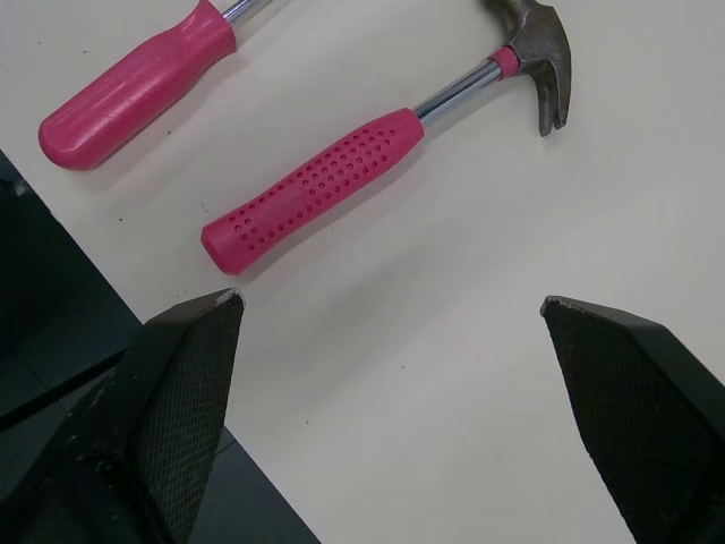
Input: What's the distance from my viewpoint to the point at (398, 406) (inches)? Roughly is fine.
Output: 8 inches, roughly.
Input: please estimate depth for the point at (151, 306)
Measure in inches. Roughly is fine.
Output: Roughly 7 inches from the viewpoint.
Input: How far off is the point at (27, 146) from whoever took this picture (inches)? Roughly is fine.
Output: It's roughly 7 inches from the lens.
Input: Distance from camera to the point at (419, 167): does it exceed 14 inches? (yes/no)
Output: No
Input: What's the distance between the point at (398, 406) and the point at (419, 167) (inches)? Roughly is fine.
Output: I get 4 inches.
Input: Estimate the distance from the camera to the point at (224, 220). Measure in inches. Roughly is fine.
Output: I'd estimate 7 inches.
